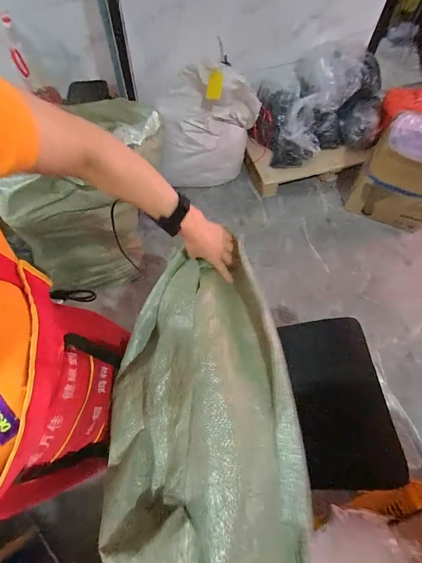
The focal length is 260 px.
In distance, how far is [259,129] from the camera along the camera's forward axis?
150.2cm

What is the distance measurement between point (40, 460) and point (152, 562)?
185 millimetres

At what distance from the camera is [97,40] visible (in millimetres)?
1119

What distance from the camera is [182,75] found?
1244 mm

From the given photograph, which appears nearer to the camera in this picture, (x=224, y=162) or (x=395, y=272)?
(x=395, y=272)

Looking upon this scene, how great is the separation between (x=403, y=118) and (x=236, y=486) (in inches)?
62.26

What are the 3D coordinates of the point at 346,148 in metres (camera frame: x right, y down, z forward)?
(0.802, -0.786, 1.533)

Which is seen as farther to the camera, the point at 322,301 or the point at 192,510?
the point at 322,301

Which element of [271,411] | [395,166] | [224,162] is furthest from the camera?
[224,162]

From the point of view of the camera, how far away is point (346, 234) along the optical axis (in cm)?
146.3

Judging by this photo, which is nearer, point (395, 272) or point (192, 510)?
point (192, 510)

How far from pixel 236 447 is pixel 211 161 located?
4.840ft

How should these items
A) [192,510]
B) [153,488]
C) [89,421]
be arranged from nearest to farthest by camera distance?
1. [192,510]
2. [153,488]
3. [89,421]

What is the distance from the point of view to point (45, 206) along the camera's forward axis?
2.795 feet

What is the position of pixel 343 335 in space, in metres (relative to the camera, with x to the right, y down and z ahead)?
(0.401, 0.162, 0.785)

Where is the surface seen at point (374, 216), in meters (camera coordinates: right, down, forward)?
(0.910, -0.363, 1.444)

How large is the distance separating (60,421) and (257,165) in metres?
1.579

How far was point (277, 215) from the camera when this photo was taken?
1523mm

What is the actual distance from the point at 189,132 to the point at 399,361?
1.545 metres

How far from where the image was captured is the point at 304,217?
1.532 metres

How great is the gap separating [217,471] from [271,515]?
9.9cm

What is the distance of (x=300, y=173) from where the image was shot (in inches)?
60.27

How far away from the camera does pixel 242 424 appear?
1.229 feet
